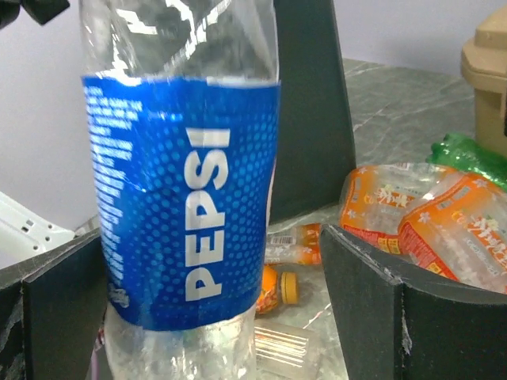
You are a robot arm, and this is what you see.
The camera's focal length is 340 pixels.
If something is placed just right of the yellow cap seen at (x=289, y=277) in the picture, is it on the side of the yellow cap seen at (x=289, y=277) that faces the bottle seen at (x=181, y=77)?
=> No
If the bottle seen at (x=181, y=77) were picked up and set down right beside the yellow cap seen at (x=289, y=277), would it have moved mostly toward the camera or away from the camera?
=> Away from the camera
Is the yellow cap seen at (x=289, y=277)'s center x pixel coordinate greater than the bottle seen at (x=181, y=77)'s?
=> Yes
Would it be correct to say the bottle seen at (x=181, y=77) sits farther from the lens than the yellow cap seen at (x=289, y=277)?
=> No
